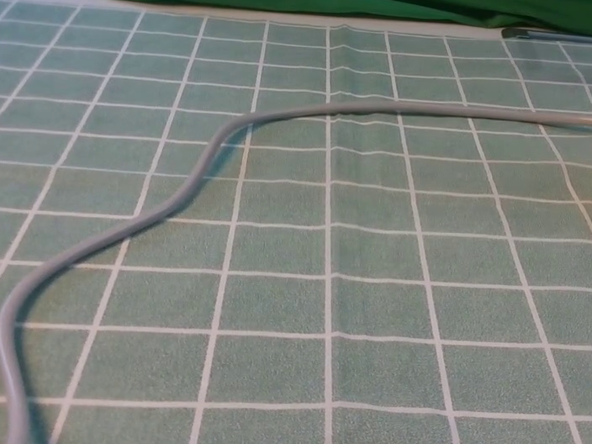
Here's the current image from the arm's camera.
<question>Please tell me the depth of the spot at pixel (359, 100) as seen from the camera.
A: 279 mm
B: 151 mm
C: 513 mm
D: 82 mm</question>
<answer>C: 513 mm</answer>
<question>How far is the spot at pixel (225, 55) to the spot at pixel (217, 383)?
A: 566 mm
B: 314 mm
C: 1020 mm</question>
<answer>B: 314 mm</answer>
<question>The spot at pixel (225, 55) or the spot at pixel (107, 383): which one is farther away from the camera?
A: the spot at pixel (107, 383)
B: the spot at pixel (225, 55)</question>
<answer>B: the spot at pixel (225, 55)</answer>
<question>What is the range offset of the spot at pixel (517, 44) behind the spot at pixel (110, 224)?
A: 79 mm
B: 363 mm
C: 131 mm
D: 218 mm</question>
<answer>D: 218 mm</answer>
